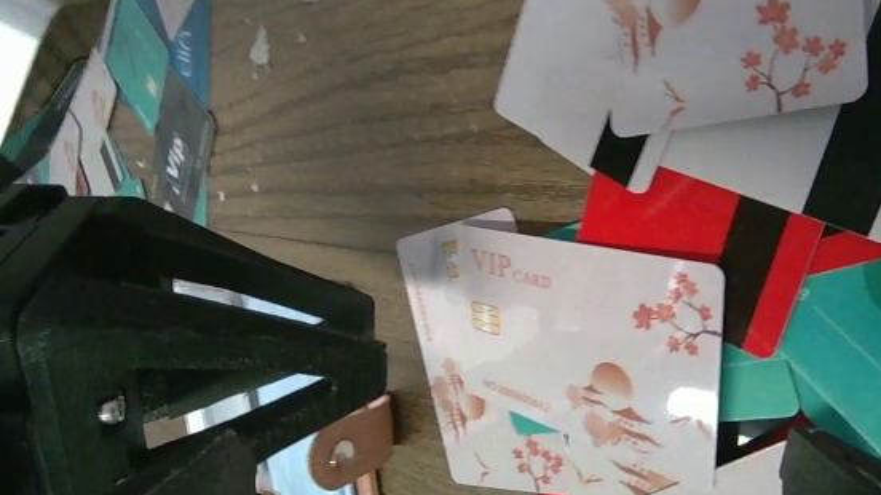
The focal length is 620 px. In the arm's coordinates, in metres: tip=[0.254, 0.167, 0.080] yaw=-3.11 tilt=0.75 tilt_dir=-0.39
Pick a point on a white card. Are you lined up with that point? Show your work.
White card: at (594, 339)
Going straight down, the gripper lands at: (693, 363)
Gap right in the picture ≈ -0.028 m
Gap up in the picture ≈ -0.001 m
Picture right, in the arm's axes = (cos(yaw), sin(yaw)) = (cos(-3.11), sin(-3.11)) = (-1.000, -0.032)
Picture up, in the arm's axes = (-sin(yaw), cos(yaw)) = (0.032, -1.000)
Move = gap right × picture right + gap up × picture up = -0.028 × (-1.000, -0.032) + (-0.001) × (0.032, -1.000) = (0.028, 0.002) m
New position = tip + move = (0.254, 0.167) + (0.028, 0.002) = (0.282, 0.169) m
Distance to move = √(0.028² + 0.002²) = 0.028 m
Lined up (within 0.02 m)? 0.028 ≥ 0.02, so no
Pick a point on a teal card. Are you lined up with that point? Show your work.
Teal card: at (136, 55)
Going straight down, the gripper lands at: (693, 363)
Gap right in the picture ≈ -0.320 m
Gap up in the picture ≈ 0.097 m
Picture right, in the arm's axes = (cos(yaw), sin(yaw)) = (cos(-3.11), sin(-3.11)) = (-1.000, -0.032)
Picture up, in the arm's axes = (-sin(yaw), cos(yaw)) = (0.032, -1.000)
Move = gap right × picture right + gap up × picture up = -0.320 × (-1.000, -0.032) + 0.097 × (0.032, -1.000) = (0.323, -0.087) m
New position = tip + move = (0.254, 0.167) + (0.323, -0.087) = (0.577, 0.080) m
Distance to move = √(0.323² + (-0.087)²) = 0.335 m
Lined up (within 0.02 m)? 0.335 ≥ 0.02, so no
